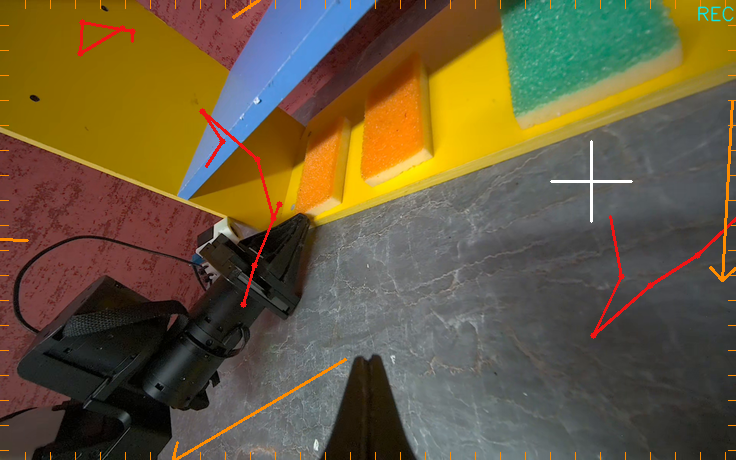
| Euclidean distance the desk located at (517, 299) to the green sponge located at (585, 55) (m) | 0.131 |
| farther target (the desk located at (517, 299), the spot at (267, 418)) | spot at (267, 418) |
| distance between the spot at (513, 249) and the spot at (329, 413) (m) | 0.192 |
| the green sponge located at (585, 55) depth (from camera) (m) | 0.140 |
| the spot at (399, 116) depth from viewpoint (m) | 0.237 |
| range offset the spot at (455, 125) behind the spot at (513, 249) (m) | 0.051 |
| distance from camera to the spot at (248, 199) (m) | 0.366 |
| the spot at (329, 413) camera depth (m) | 0.220 |
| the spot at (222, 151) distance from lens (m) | 0.217 |
